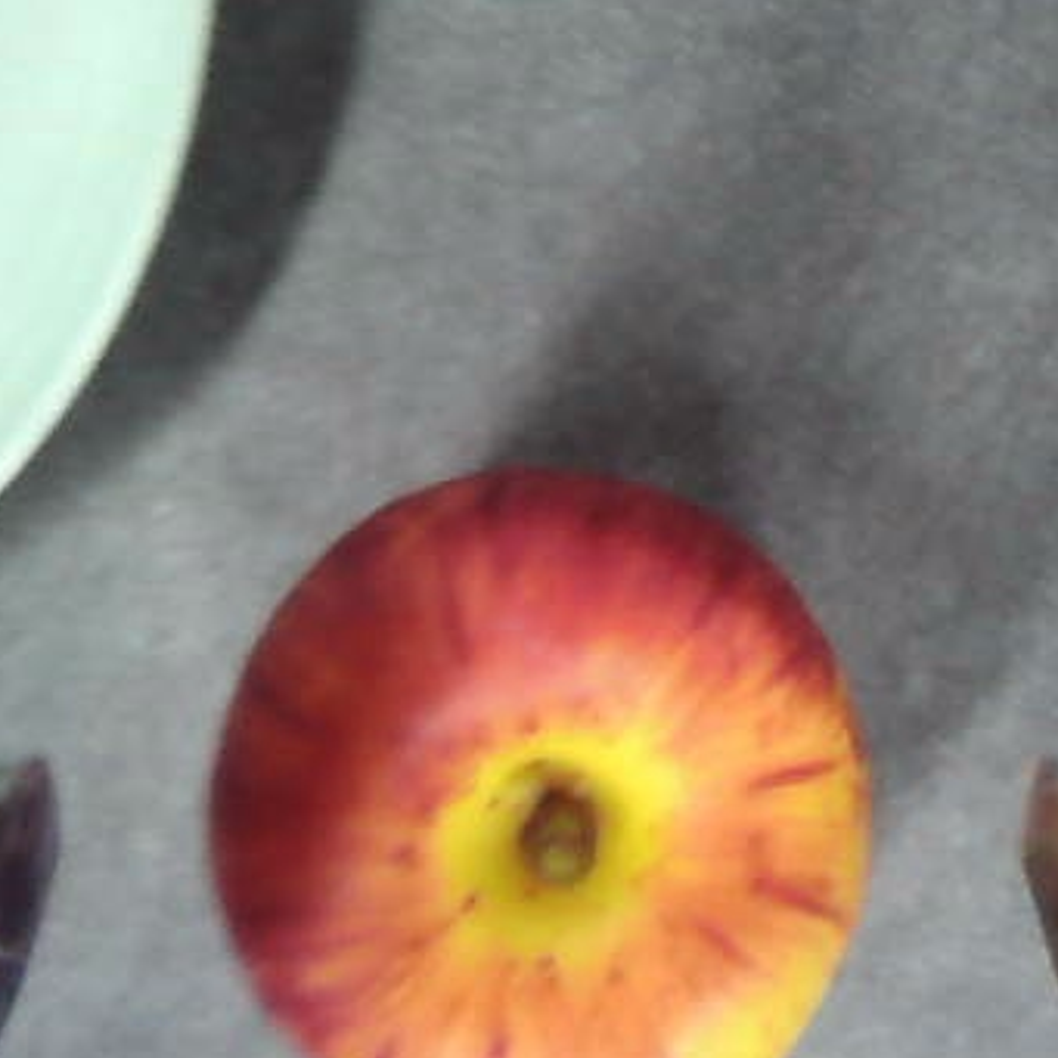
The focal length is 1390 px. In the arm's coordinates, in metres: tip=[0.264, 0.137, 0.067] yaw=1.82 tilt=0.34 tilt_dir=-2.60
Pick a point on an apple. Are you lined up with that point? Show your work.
Apple: at (541, 817)
Going straight down, the gripper lands at: (548, 795)
Error right in the picture: about 0.000 m
Error up in the picture: about -0.002 m
Picture right, in the arm's axes = (cos(yaw), sin(yaw)) = (cos(1.82), sin(1.82)) = (-0.247, 0.969)
Picture up, in the arm's axes = (-sin(yaw), cos(yaw)) = (-0.969, -0.247)
Move = error right * picture right + error up * picture up = 0.000 * (-0.247, 0.969) + (-0.002) * (-0.969, -0.247) = (0.002, 0.000) m
Target = tip + move = (0.264, 0.137) + (0.002, 0.000) = (0.266, 0.137) m
Distance to move = sqrt(0.002^2 + 0.000^2) = 0.002 m
Lined up (within 0.02 m)? 0.002 < 0.02, so yes
